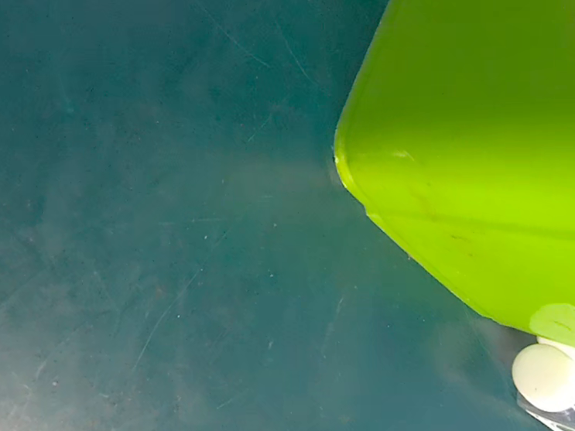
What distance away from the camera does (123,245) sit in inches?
8.69

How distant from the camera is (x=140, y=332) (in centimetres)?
23.0

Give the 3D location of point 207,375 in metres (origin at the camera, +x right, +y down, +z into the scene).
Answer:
(-0.041, 0.073, 0.255)

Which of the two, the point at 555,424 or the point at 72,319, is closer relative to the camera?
the point at 72,319

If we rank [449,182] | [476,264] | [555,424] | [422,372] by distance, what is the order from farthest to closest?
[555,424], [422,372], [476,264], [449,182]

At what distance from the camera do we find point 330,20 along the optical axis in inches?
11.22

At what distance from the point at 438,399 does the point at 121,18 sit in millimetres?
304

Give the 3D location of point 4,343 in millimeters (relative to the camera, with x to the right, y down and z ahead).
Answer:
(-111, 47, 194)

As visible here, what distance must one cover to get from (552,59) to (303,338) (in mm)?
171

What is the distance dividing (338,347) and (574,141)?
0.533ft

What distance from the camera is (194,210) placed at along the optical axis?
0.242 meters

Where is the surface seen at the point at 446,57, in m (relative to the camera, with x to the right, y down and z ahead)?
(0.074, -0.070, 0.257)

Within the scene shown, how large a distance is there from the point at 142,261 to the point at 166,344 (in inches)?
1.53

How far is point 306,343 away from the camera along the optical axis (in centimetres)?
29.3

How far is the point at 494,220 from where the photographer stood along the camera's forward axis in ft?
0.817

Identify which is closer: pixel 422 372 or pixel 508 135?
pixel 508 135

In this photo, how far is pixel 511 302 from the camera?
0.344 meters

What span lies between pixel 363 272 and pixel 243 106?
0.399 feet

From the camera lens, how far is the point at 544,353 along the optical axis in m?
0.385

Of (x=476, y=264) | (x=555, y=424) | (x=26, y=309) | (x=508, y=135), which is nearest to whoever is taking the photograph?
(x=26, y=309)

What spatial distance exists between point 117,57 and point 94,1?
0.075 feet

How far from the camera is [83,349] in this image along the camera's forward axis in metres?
0.214

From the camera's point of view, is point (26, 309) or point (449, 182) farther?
point (449, 182)
